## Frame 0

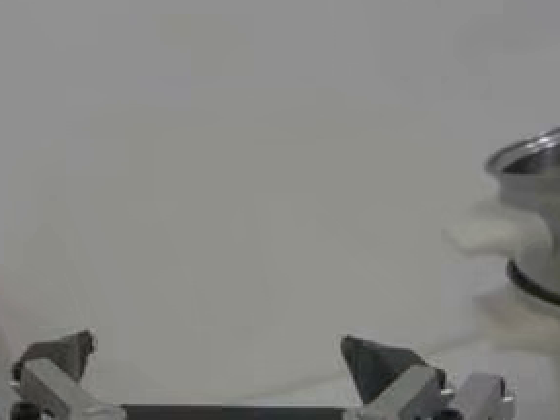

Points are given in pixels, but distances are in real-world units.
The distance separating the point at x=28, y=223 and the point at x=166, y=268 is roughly 159 millimetres.
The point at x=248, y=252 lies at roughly 690 millimetres from the camera.
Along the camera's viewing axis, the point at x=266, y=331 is 700 millimetres out.
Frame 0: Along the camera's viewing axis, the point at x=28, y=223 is 671 millimetres out.
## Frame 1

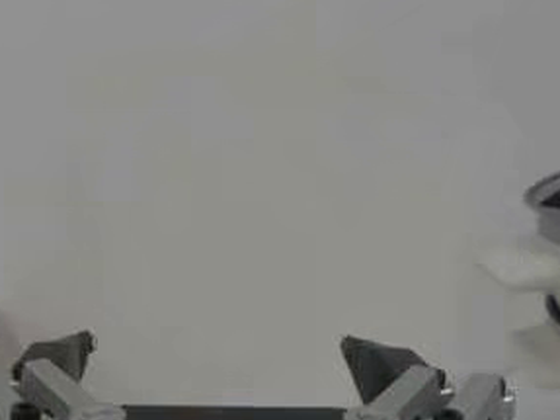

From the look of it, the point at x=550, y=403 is 626 millimetres from the camera.
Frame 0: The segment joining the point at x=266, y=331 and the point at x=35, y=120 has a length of 336 millimetres.
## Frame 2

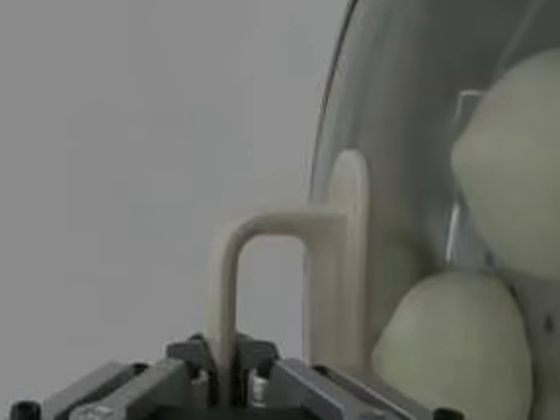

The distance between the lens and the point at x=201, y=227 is 479 millimetres.
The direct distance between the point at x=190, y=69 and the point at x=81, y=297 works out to 188 millimetres.
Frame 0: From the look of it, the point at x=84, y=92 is 660 millimetres from the camera.
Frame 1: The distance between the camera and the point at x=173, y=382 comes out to 693 millimetres.
